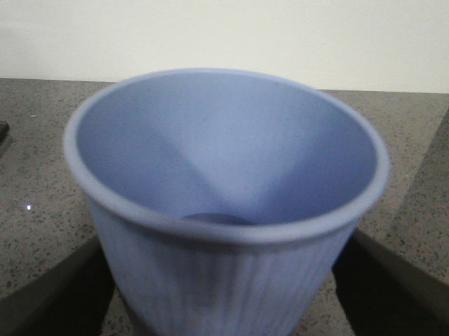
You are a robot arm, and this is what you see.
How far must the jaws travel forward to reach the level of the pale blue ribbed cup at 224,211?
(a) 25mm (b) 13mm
(a)
